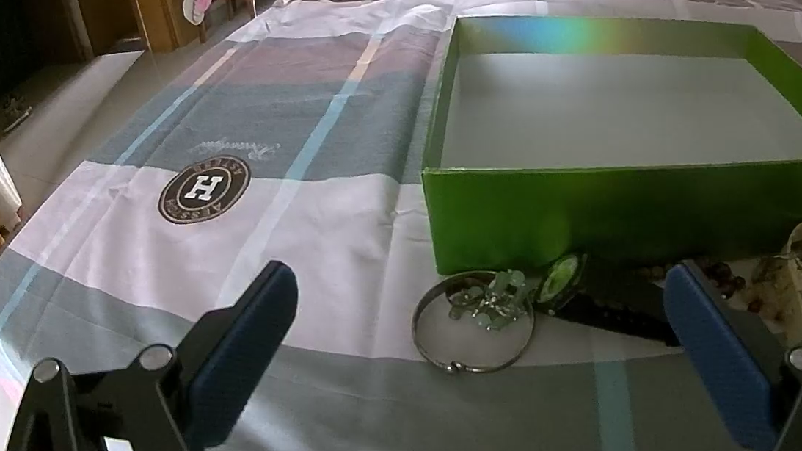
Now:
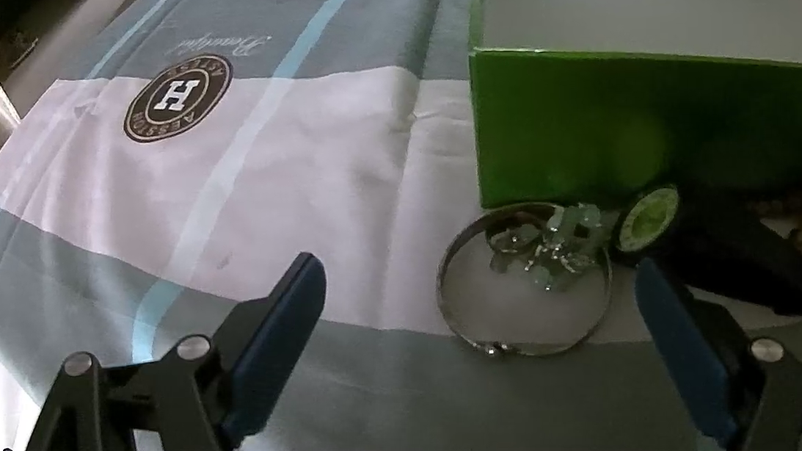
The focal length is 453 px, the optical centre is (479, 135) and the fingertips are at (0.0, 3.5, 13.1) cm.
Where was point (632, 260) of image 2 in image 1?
[545, 308]
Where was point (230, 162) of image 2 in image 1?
[255, 244]
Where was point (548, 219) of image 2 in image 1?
[489, 283]
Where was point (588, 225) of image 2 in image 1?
[516, 285]
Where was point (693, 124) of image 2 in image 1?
[604, 213]
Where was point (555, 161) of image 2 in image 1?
[492, 243]
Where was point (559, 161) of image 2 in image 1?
[494, 242]
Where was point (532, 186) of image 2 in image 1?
[476, 260]
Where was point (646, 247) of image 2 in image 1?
[552, 298]
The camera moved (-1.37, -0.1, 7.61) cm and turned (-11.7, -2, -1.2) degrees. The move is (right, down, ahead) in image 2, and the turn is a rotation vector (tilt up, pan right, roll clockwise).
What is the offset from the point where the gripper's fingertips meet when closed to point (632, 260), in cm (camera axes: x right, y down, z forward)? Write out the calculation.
Match in image 1: (545, 308)
Lens distortion: too large to triangulate
Estimated depth ~ 14.9 cm
Right of the camera ~ 5.4 cm
Down from the camera ~ 4.4 cm
From the fingertips = (right, down, depth) - fingertips = (5.4, 4.4, 14.9) - (0.0, 3.5, 13.1) = (5.4, 0.9, 1.8) cm
Between the fingers? no
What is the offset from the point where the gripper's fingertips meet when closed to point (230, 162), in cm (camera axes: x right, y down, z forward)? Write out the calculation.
Match in image 1: (255, 244)
Lens distortion: too large to triangulate
Estimated depth ~ 19.7 cm
Right of the camera ~ -12.2 cm
Down from the camera ~ 1.3 cm
From the fingertips = (right, down, depth) - fingertips = (-12.2, 1.3, 19.7) - (0.0, 3.5, 13.1) = (-12.2, -2.2, 6.6) cm
Between the fingers? no
